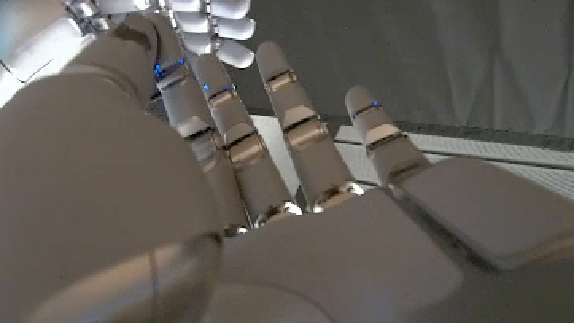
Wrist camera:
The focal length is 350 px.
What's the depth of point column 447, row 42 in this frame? I'd estimate 63 cm.
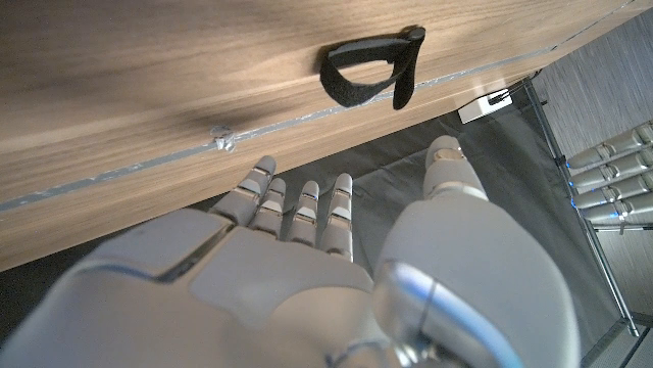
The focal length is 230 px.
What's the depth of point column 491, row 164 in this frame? I'd estimate 71 cm.
